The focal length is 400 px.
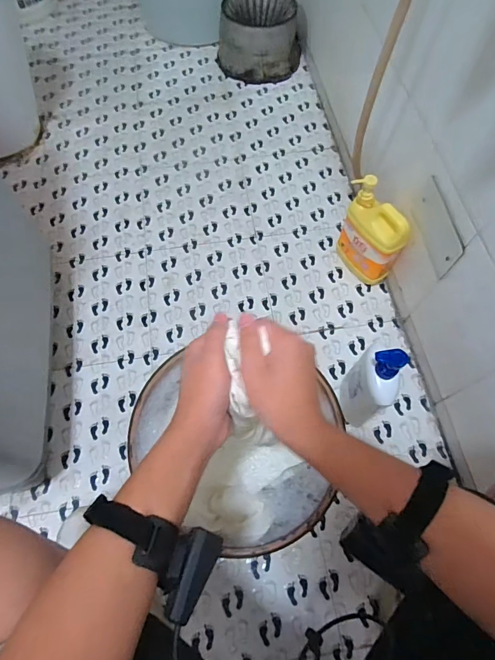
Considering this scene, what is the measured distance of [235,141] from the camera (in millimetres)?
1238

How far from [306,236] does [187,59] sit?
86.8 cm

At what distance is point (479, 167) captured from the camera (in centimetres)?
63.1

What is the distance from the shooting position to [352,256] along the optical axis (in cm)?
97.8

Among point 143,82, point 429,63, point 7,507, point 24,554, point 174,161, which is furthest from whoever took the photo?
point 143,82

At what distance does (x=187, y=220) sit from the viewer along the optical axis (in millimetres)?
1111

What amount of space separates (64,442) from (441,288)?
84.9 cm

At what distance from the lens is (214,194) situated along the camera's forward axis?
115.0 centimetres

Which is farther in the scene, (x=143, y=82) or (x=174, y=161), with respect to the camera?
(x=143, y=82)

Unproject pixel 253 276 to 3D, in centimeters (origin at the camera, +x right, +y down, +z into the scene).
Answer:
(1.5, -13.8, 102.6)

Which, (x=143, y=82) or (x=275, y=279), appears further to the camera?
(x=143, y=82)

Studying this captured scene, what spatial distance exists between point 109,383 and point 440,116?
0.859 meters

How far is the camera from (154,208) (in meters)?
1.131

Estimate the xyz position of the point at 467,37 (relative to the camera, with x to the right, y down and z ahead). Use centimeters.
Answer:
(33.9, -45.2, 61.0)

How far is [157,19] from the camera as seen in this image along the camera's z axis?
4.829ft

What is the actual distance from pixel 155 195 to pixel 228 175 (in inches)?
8.84

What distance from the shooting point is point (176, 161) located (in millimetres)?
1211

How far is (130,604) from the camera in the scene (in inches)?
11.14

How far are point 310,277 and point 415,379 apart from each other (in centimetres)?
35.2

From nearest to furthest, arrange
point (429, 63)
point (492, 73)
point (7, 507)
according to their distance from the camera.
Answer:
point (492, 73)
point (429, 63)
point (7, 507)

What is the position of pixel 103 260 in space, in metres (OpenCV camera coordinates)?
(-0.387, -0.188, 1.059)

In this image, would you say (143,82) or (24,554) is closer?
(24,554)

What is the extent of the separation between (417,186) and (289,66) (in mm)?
840
